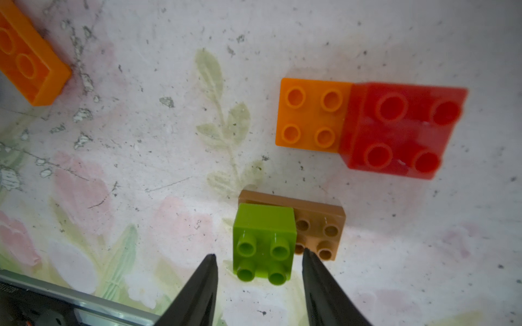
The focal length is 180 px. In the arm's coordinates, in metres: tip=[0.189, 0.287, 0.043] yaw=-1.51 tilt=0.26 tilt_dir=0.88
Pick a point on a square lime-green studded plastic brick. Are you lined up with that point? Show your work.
Square lime-green studded plastic brick: pixel (264, 237)
Going straight down, the gripper lands at: (259, 263)
Error right in the picture ≈ 0.002 m
Error up in the picture ≈ 0.016 m
Picture right, in the arm's axes = (cos(yaw), sin(yaw)) = (cos(-1.51), sin(-1.51)) = (0.061, -0.998)
Picture up, in the arm's axes = (-sin(yaw), cos(yaw)) = (0.998, 0.061)
Move = error right · picture right + error up · picture up = 0.002 · (0.061, -0.998) + 0.016 · (0.998, 0.061) = (0.016, -0.001) m
Goal = tip + move = (0.189, 0.287) + (0.016, -0.001) = (0.205, 0.286) m
Distance to move = √(0.016² + (-0.001)²) = 0.016 m
Lined up (within 0.02 m)? 0.016 < 0.02, so yes
